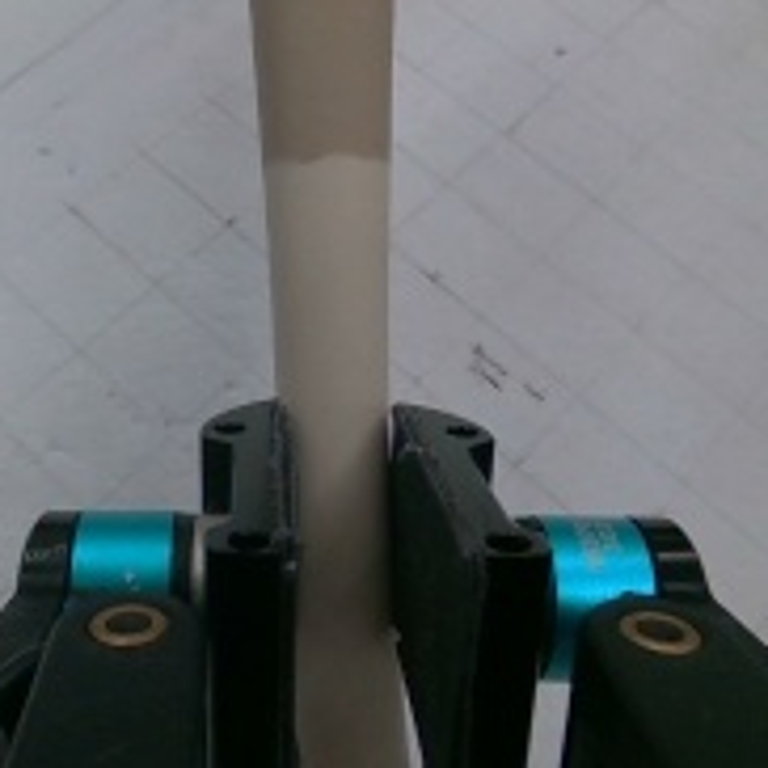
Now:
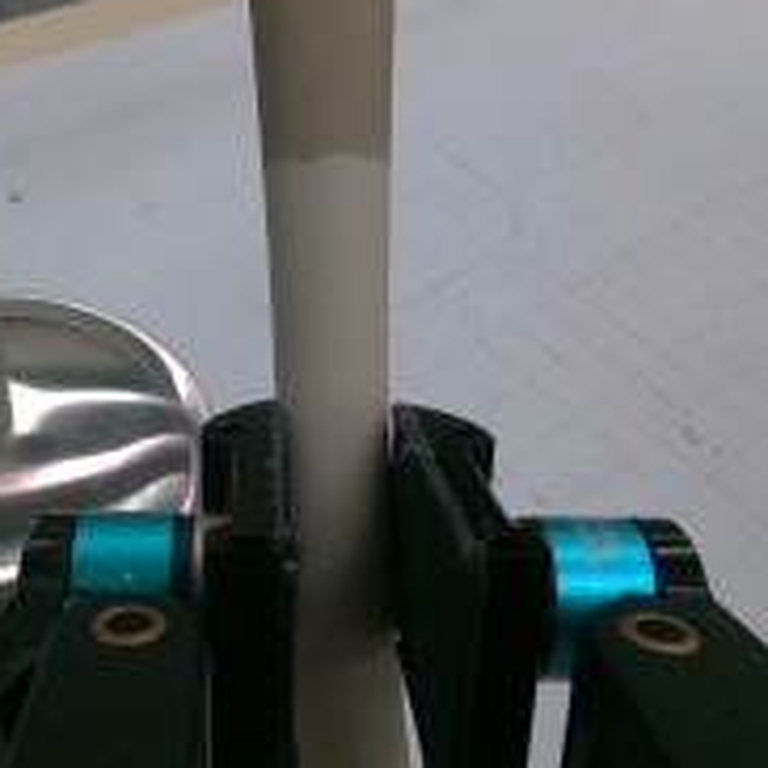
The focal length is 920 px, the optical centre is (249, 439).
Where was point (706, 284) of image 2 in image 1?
[545, 5]
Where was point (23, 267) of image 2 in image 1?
out of view
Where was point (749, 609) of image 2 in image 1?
hidden
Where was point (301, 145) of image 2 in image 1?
moved
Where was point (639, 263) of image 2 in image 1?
out of view
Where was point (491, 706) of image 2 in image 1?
on the gripper
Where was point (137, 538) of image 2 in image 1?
on the gripper
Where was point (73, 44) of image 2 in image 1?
out of view
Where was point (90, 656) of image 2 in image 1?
on the gripper
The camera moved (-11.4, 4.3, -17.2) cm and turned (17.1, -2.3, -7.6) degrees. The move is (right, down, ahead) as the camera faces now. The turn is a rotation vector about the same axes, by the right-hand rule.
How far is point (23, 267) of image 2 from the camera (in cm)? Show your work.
In image 1: out of view, so can't triangulate
Depth by eye ≈ 35.6 cm
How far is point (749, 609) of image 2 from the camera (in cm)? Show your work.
In image 1: hidden, so can't triangulate
Depth by eye ≈ 29.1 cm
